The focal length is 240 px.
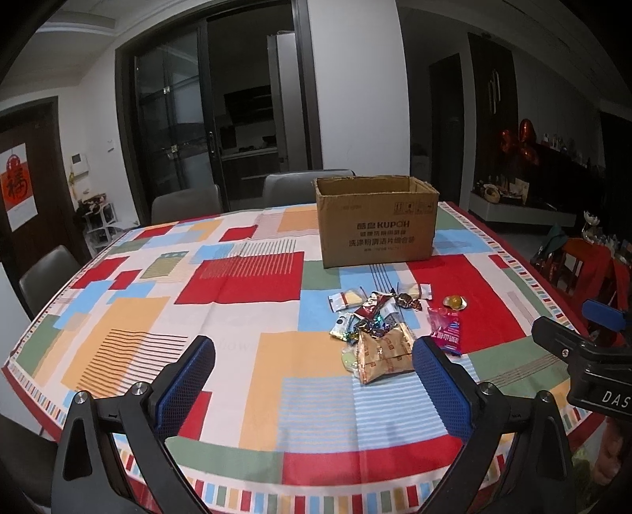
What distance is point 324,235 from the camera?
0.44 meters

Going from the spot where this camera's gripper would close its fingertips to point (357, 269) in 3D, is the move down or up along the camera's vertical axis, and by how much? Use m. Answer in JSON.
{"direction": "up", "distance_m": 0.033}

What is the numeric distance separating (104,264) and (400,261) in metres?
0.94

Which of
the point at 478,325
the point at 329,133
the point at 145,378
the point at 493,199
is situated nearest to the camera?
the point at 145,378

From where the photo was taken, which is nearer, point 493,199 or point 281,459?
point 281,459

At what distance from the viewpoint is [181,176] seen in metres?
1.59

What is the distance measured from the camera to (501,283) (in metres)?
0.38

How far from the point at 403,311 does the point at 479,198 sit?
2434 millimetres

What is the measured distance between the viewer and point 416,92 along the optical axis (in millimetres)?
2677

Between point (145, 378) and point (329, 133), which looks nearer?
point (145, 378)

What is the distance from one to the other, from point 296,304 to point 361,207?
201 mm

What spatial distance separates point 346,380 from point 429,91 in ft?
12.91

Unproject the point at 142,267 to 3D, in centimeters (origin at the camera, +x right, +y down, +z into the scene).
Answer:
(-48.9, -0.6, 57.2)

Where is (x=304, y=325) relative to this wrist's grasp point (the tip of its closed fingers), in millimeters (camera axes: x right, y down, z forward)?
(-13, 50, 226)

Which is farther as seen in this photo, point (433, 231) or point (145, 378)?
point (433, 231)

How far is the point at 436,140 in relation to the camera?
111.98 inches

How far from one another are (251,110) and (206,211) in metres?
3.05

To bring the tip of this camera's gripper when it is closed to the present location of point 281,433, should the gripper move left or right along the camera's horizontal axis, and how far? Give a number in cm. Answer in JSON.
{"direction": "left", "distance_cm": 3.4}

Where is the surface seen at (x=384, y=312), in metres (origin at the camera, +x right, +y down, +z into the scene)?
(0.107, 0.065, 0.347)

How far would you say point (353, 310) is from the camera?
1.232ft

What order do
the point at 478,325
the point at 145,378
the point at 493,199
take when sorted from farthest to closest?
the point at 493,199 → the point at 478,325 → the point at 145,378

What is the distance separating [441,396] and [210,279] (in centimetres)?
49.0

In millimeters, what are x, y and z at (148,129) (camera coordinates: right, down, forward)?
(-1299, -1098, 1355)

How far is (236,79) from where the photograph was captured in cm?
261.5

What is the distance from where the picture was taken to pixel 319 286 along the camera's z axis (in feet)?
1.44

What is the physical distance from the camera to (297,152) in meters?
1.57

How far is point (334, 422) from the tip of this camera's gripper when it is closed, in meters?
0.16
